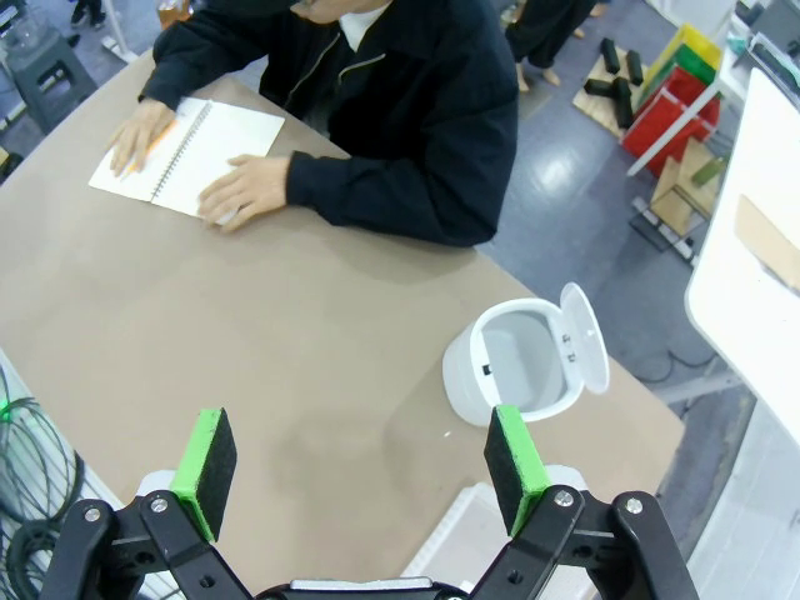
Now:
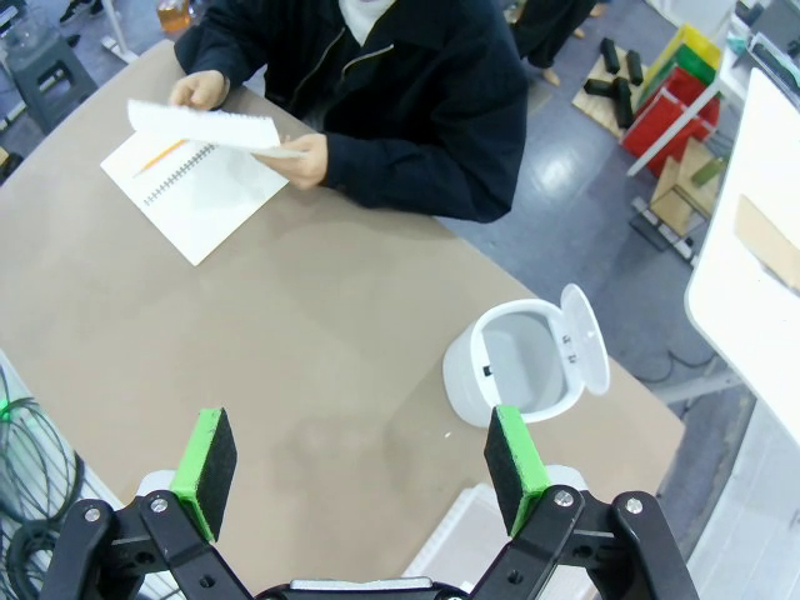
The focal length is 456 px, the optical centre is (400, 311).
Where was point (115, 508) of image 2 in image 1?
[115, 508]
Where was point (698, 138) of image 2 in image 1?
[698, 138]
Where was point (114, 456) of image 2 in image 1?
[113, 456]
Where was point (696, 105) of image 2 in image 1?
[696, 105]
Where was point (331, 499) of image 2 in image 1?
[331, 498]
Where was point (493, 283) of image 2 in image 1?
[492, 282]
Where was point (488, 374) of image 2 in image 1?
[487, 373]
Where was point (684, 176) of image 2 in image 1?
[684, 176]
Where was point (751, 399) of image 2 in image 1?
[751, 399]
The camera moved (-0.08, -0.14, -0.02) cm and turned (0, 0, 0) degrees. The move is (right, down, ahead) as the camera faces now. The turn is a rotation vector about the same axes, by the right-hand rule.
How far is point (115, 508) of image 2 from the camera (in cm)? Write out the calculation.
In image 1: (115, 508)
Lens distortion: too large to triangulate
Depth ≈ 59.4 cm
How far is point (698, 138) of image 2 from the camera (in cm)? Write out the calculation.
In image 1: (698, 138)
Lens distortion: too large to triangulate
Depth ≈ 159.2 cm
